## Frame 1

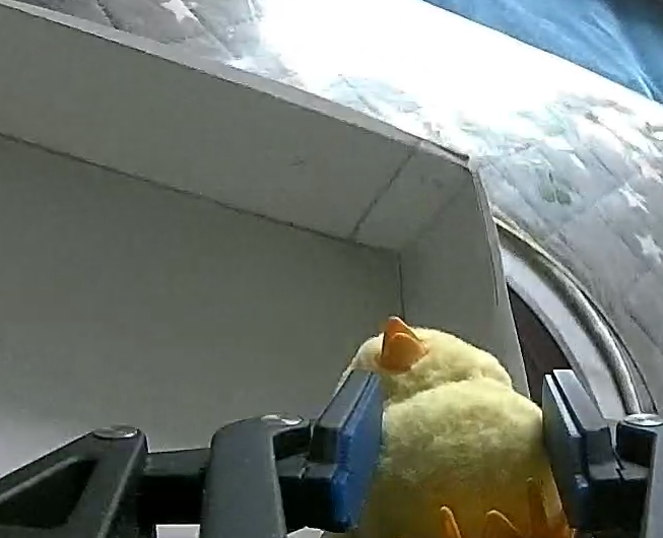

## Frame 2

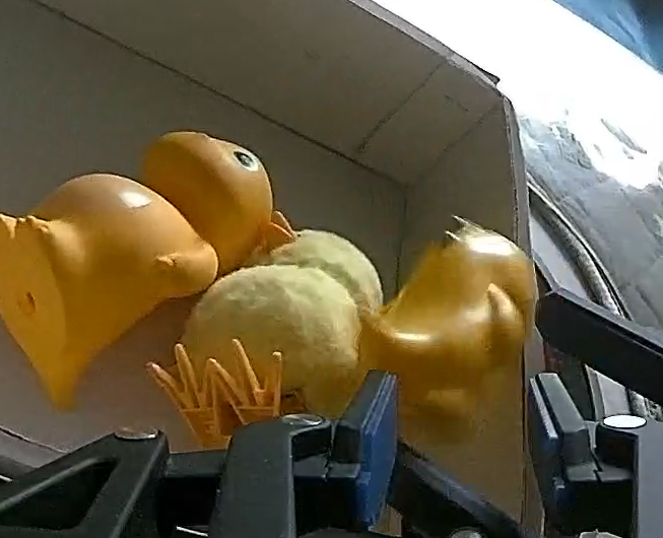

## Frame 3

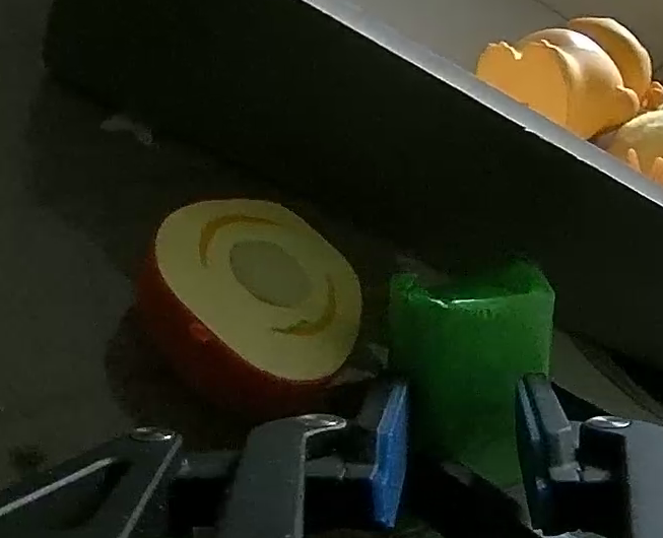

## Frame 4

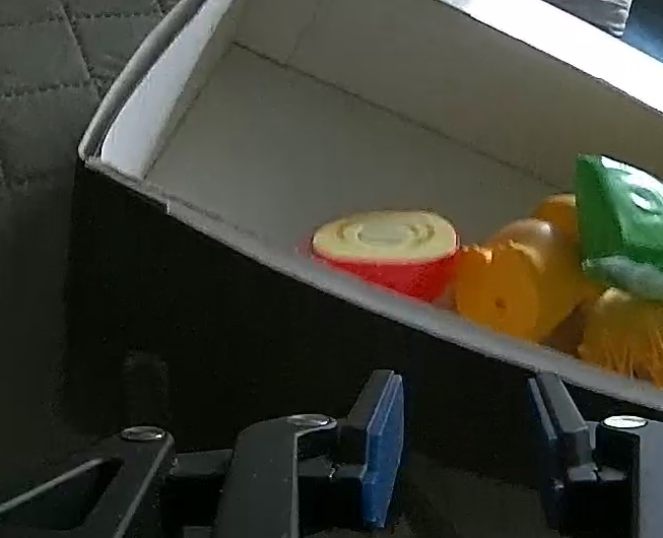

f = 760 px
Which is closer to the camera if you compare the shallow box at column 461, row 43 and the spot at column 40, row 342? The spot at column 40, row 342.
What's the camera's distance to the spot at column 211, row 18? 28.1 cm.
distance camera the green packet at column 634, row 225 25.2 cm.
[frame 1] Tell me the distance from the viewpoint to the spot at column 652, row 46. 156.0 cm.
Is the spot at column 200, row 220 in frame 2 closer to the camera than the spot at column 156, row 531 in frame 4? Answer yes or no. No.
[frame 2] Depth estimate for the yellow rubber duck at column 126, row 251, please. 18.5 cm.
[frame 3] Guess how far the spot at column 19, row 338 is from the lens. 16.9 cm.
